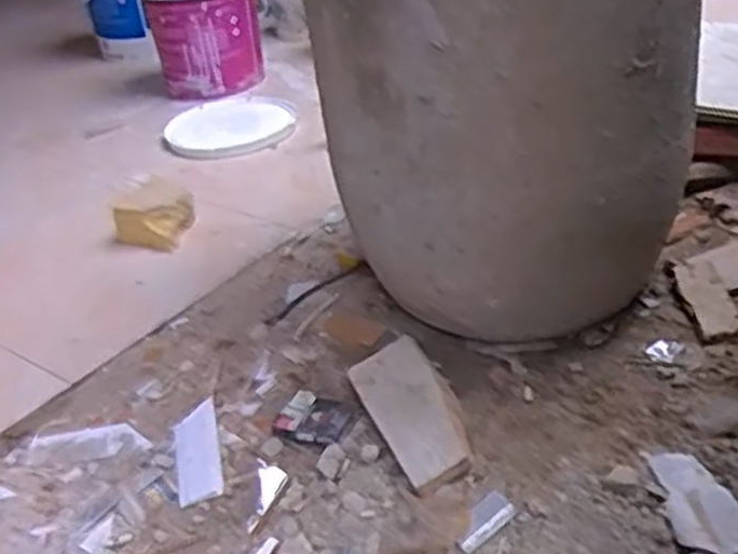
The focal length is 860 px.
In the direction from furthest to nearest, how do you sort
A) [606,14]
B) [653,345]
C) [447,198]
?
[653,345] → [447,198] → [606,14]

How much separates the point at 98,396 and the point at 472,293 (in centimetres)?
52.5

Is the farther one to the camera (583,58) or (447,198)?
(447,198)

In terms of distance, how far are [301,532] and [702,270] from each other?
0.638 metres

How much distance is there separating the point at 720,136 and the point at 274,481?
2.906 feet

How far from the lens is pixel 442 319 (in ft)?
3.556

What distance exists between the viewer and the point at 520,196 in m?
0.921

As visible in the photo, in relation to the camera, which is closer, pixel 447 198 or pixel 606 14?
pixel 606 14

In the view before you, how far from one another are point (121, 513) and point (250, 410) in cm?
19.6

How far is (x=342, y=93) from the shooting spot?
0.994 m

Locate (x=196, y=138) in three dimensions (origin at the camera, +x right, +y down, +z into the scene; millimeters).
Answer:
(-364, -293, 1805)

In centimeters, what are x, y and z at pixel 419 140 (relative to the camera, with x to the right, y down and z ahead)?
(5.4, -14.9, 93.4)

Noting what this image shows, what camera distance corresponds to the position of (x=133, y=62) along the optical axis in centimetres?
211.5

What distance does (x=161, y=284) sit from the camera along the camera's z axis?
1.371 m

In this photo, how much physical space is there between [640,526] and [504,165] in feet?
1.275

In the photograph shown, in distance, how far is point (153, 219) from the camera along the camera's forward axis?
1445mm

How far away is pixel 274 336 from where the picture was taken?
4.025ft

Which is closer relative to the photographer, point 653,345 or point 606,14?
point 606,14

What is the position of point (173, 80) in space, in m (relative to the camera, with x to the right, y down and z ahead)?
(-0.451, -0.452, 1.963)

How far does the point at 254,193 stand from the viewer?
1.699m

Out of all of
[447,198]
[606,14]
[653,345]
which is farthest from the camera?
[653,345]

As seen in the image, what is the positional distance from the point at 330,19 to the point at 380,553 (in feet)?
1.889

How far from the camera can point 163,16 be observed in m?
1.869
